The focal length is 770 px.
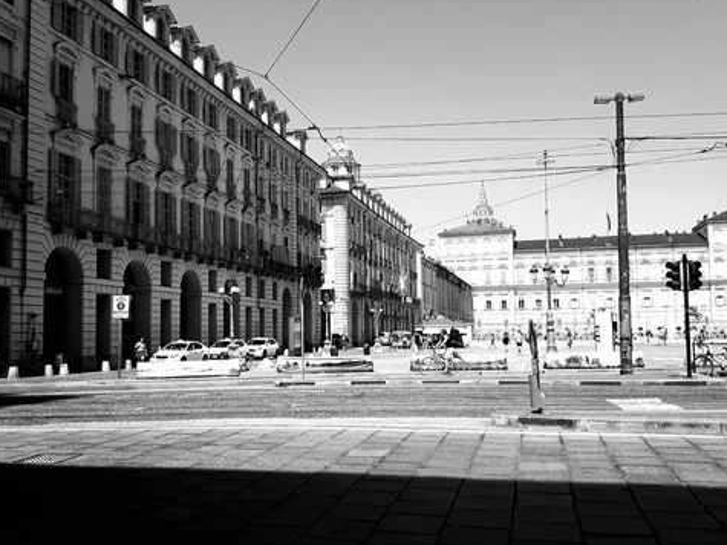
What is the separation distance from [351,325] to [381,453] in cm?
6970

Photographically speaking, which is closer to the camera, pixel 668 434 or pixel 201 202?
pixel 668 434

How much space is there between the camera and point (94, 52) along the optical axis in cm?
3709

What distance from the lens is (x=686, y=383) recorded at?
22.3m

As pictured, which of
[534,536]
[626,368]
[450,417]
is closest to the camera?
[534,536]

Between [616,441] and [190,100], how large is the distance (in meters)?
41.5

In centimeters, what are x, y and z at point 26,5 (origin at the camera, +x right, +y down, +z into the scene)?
(-1423, -1129, 3213)

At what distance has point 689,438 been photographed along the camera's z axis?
10432 mm

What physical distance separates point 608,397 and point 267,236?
142 feet

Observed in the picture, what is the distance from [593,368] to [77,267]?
23354 mm

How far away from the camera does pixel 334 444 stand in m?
10.1

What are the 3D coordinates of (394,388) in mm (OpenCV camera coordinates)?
(878, 3344, 22427)

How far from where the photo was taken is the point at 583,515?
629 cm

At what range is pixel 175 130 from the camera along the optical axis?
147 feet

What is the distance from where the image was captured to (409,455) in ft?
30.2

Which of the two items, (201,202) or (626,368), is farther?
(201,202)

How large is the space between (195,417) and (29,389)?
462 inches

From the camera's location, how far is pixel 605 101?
88.5 feet

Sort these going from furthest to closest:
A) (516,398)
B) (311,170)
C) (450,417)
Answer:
(311,170), (516,398), (450,417)

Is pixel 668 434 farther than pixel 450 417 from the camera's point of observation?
No

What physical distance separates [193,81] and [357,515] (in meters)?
44.3

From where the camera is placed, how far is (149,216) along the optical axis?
4164 centimetres

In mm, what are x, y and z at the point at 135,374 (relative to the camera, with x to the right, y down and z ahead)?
(-10101, 4508, 33840)
